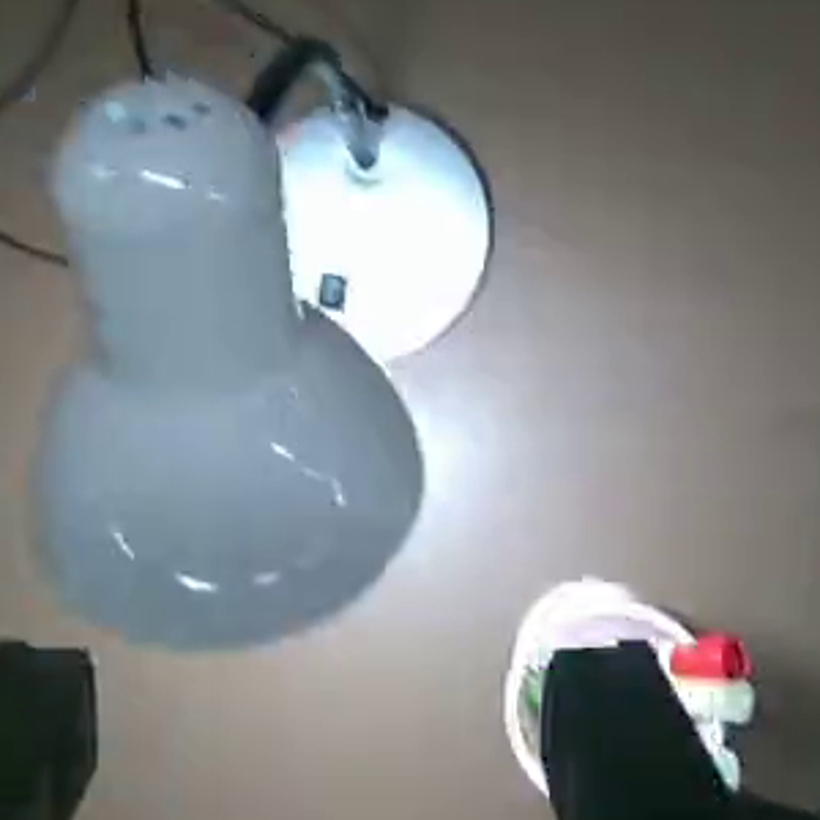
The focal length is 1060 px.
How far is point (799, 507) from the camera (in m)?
0.530
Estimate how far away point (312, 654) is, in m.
0.549
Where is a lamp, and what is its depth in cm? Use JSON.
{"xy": [230, 457], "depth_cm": 25.1}
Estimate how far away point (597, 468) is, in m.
0.542
